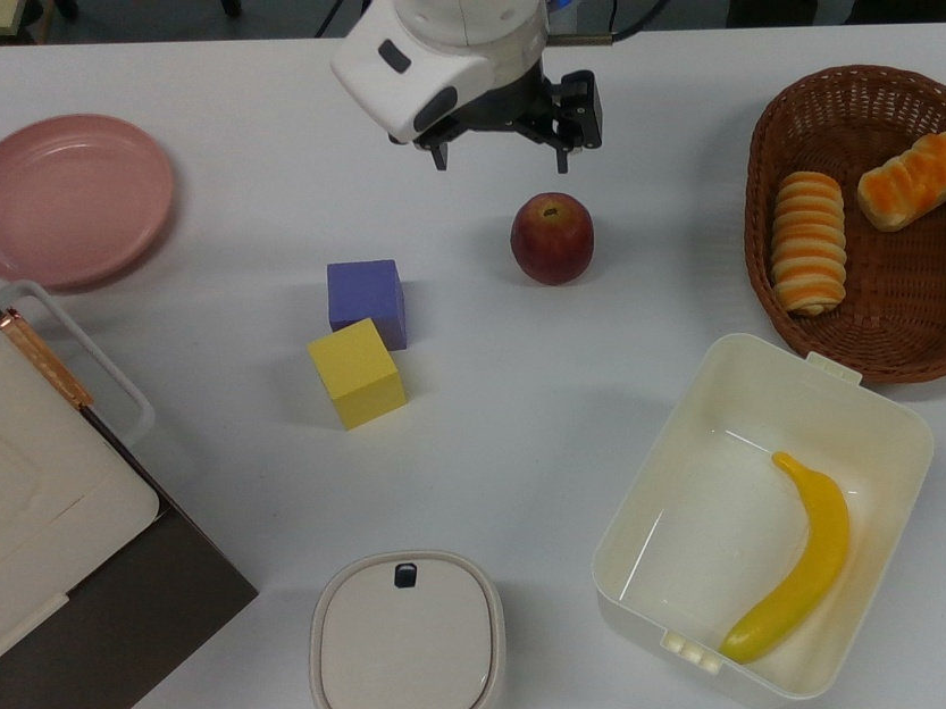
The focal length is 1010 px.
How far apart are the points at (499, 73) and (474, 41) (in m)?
0.038
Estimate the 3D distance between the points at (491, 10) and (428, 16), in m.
0.034
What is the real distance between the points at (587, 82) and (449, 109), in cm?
9.8
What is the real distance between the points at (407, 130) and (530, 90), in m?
0.102
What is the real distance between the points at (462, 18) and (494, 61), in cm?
4.1
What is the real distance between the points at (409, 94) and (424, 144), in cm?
16.7
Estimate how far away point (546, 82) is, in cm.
68.0
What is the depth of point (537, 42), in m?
0.594
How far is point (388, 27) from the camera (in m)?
0.571
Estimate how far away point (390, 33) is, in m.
0.570
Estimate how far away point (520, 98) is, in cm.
63.9
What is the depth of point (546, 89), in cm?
67.9
